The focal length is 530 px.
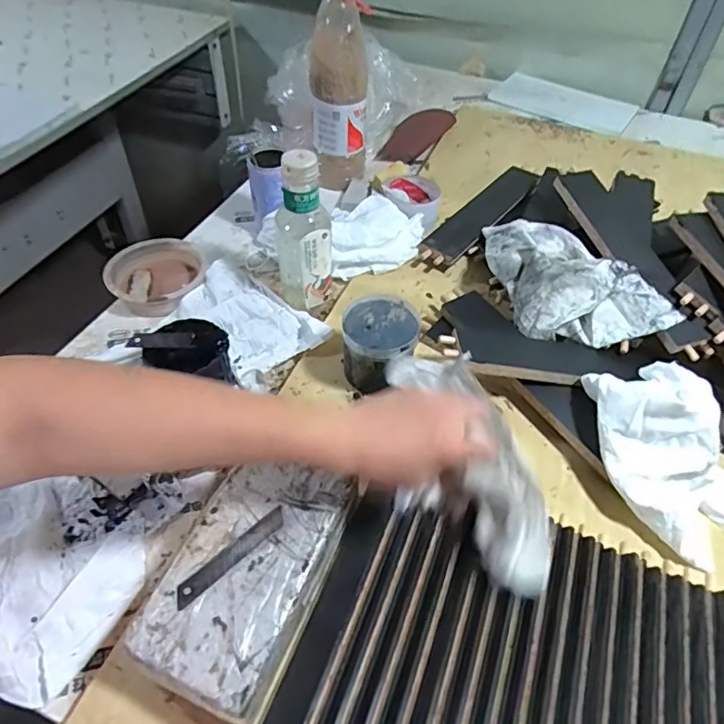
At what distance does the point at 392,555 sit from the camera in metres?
0.435

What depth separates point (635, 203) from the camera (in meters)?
0.754

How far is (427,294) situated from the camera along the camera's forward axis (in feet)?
2.381

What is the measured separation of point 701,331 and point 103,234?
1843mm

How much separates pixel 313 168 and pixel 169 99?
95.3cm

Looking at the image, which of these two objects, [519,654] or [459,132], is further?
[459,132]

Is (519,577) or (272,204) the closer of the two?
(519,577)

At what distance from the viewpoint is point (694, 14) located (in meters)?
1.064

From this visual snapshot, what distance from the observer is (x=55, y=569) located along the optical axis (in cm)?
47.3

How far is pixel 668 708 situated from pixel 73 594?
1.528 ft

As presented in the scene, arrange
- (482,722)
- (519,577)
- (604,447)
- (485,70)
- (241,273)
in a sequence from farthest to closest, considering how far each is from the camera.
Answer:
(485,70) → (241,273) → (604,447) → (519,577) → (482,722)

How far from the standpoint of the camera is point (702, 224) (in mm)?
661

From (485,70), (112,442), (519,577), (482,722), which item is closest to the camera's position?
(112,442)

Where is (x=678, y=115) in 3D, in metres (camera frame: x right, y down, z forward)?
(0.700, -0.544, 1.179)

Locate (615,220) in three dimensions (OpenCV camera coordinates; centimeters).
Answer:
(33.6, -18.7, 70.8)

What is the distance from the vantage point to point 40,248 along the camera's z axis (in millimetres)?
1430

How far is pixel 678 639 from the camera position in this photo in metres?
0.401

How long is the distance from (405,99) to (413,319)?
66.2 cm

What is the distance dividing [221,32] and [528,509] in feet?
4.375

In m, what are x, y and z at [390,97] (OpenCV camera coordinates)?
(0.056, -0.515, 1.039)

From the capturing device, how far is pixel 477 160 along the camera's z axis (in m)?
0.972

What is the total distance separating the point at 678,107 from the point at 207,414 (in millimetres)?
1288

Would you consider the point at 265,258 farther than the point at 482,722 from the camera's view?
Yes
